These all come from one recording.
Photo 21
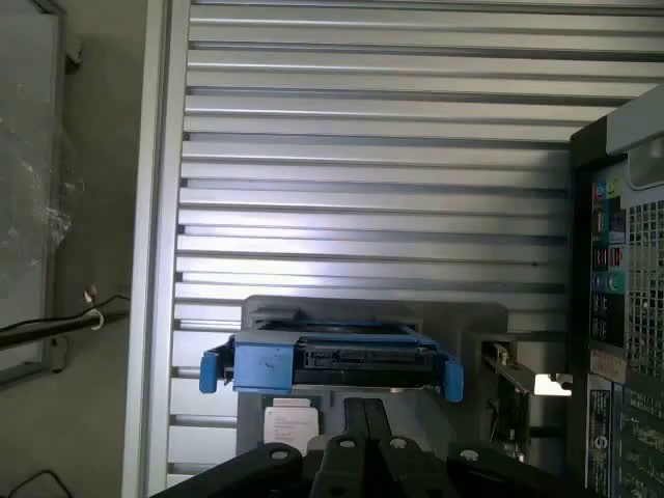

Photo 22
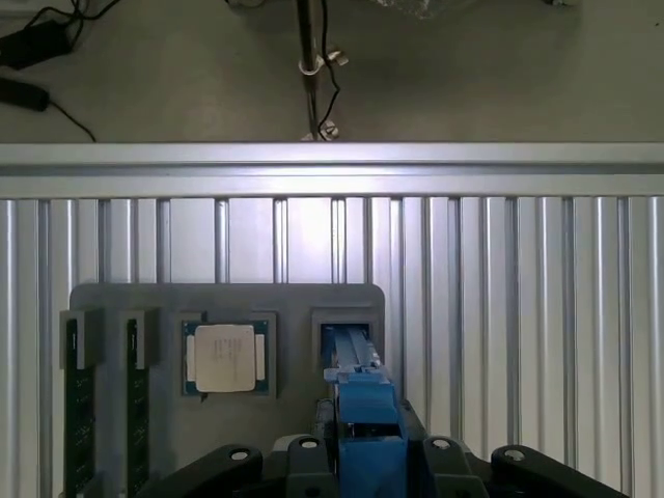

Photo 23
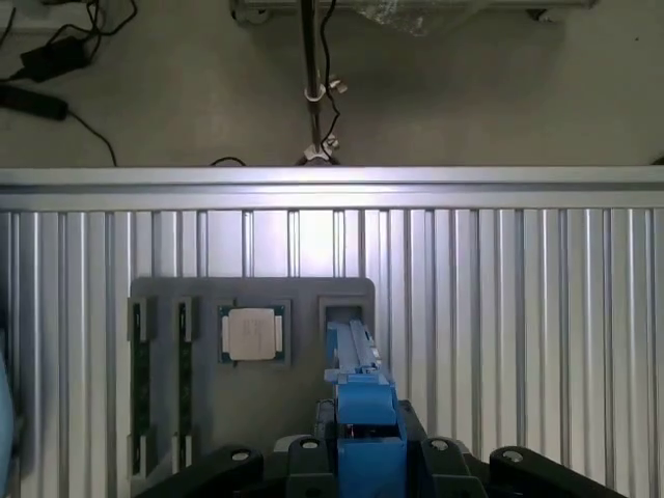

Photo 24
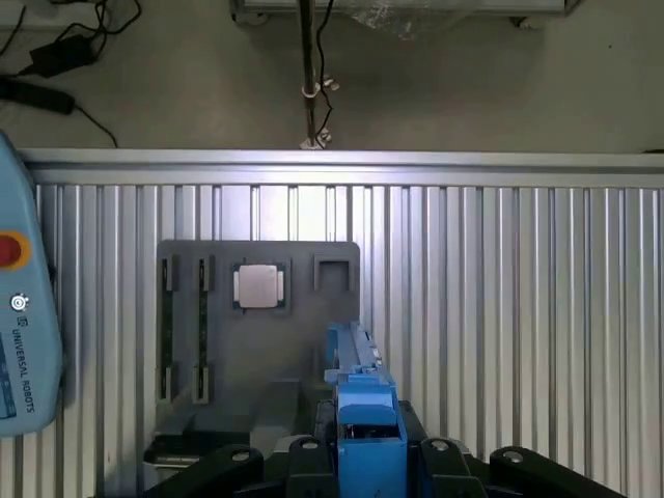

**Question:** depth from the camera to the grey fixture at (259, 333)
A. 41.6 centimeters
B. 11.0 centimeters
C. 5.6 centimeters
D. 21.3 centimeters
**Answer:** A

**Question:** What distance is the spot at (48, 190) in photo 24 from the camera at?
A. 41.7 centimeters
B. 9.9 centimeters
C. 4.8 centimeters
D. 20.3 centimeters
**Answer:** A

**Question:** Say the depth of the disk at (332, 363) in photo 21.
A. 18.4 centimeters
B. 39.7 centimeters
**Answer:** A

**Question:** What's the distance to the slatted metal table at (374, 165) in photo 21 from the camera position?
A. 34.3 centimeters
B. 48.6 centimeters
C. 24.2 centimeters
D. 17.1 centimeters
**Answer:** A

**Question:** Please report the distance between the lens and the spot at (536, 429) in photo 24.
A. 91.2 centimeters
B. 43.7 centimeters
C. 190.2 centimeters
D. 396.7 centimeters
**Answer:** B

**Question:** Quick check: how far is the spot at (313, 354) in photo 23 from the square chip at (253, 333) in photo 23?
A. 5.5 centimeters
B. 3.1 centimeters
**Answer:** A

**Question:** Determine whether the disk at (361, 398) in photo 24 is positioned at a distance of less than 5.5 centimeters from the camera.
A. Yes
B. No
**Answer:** B

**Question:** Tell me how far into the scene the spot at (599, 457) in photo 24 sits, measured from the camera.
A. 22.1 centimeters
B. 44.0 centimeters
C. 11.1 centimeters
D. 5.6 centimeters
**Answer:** B

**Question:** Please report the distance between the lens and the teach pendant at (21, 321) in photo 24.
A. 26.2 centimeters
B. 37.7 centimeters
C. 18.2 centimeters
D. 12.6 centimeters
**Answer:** B

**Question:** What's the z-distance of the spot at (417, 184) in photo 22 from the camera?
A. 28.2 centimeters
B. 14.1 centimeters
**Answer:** A

